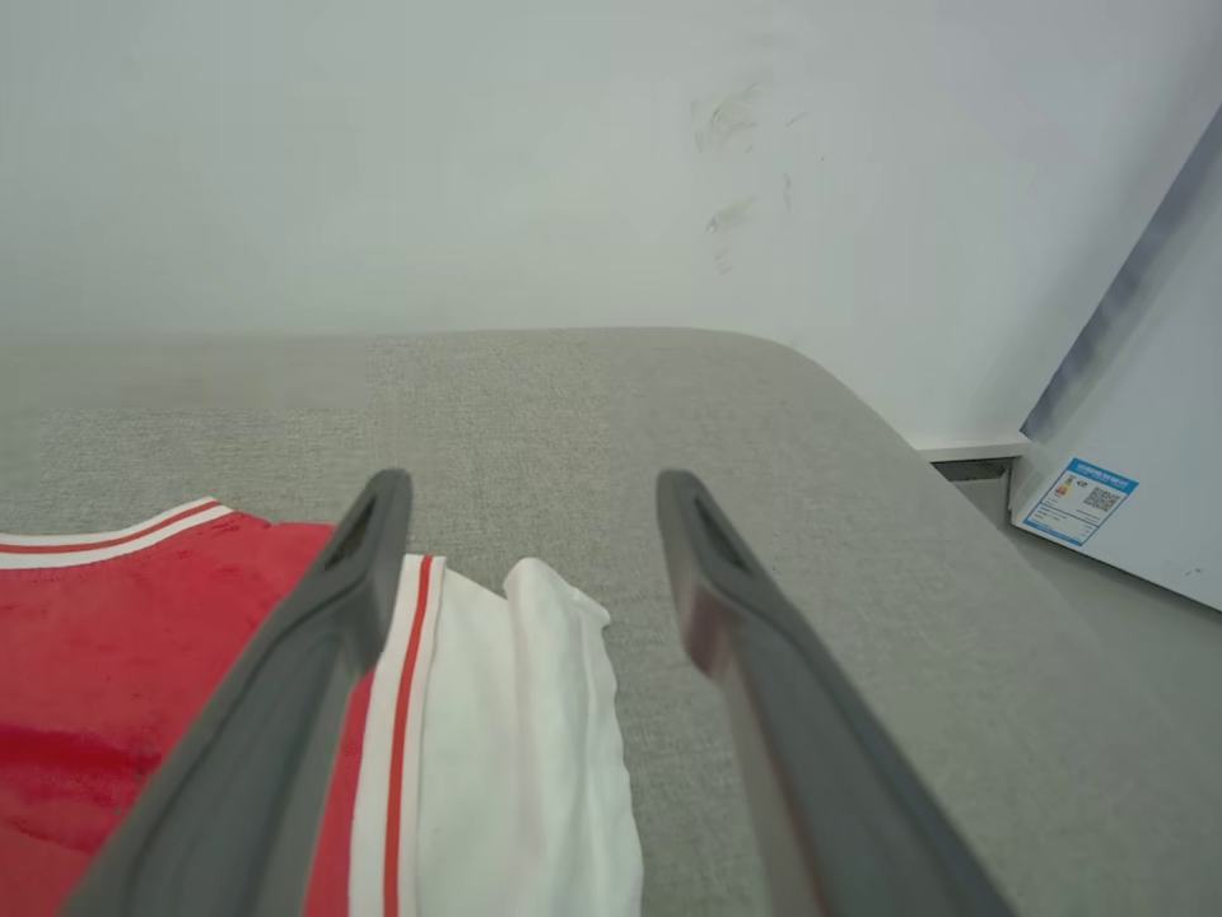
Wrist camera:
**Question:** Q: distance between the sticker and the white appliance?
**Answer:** 6.1 in

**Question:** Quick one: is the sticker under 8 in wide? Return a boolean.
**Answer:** True

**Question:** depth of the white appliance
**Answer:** 24.2 in from the camera.

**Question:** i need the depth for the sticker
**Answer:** Maybe 28.8 in.

